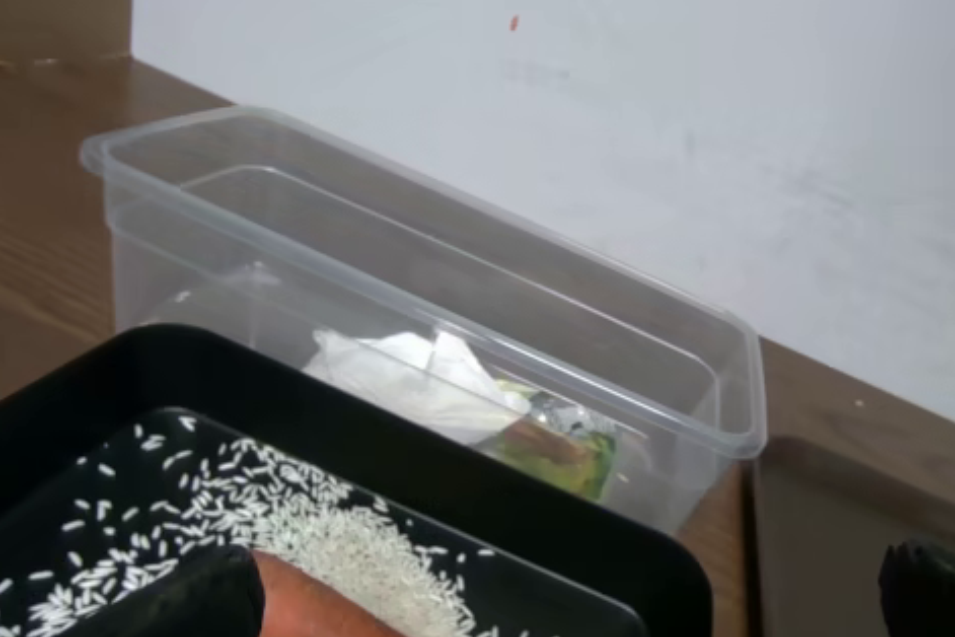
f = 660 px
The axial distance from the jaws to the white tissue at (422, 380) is 19.7 cm.
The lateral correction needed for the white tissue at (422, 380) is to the left.
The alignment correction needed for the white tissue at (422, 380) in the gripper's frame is 7.0 cm to the left and 7.9 cm down.
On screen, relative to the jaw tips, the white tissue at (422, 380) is higher.
